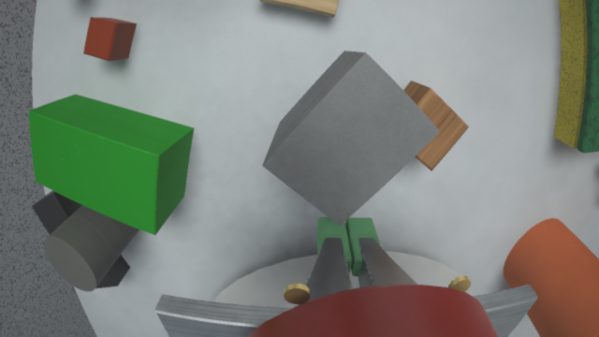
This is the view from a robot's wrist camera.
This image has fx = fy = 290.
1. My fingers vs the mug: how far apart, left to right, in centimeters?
right 14.6
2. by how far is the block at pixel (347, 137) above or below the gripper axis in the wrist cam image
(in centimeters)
up 3.7
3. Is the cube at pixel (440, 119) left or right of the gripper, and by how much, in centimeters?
right 4.1
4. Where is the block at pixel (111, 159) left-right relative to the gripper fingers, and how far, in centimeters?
left 9.9
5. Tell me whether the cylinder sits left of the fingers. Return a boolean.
true
